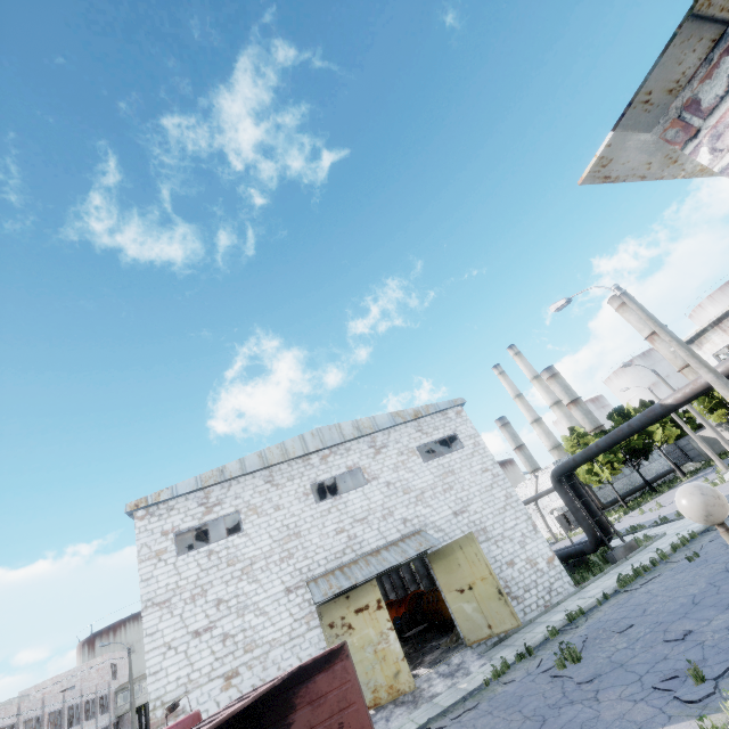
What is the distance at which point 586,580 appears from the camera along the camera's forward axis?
60.0 ft

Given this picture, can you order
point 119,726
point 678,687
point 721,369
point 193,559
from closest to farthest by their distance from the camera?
point 678,687
point 721,369
point 193,559
point 119,726

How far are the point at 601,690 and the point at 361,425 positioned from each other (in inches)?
568

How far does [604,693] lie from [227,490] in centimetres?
1564

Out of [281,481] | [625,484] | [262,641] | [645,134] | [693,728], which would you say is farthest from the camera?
[625,484]

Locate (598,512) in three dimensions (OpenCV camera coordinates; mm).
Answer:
(13416, 8454, 20891)

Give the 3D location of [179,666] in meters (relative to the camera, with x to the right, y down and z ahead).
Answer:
(-7.06, 11.54, 13.91)

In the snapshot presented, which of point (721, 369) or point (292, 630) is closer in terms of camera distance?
point (721, 369)

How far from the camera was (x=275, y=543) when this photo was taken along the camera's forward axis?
55.6 ft

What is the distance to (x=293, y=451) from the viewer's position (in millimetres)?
19422

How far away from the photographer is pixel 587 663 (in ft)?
32.7

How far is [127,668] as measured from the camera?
195 ft

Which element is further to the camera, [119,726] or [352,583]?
[119,726]

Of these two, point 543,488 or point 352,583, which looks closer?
point 352,583

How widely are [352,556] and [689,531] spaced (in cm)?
1700

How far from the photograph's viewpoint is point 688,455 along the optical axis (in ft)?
174

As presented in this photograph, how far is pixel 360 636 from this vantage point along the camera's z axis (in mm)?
14875

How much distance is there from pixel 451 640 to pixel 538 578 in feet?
17.5

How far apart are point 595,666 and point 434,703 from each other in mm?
6158

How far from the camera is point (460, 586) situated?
16.5 metres

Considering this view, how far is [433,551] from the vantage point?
1756cm

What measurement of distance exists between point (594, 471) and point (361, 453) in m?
32.8

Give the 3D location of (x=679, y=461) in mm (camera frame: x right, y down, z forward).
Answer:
(46929, 14512, 54312)
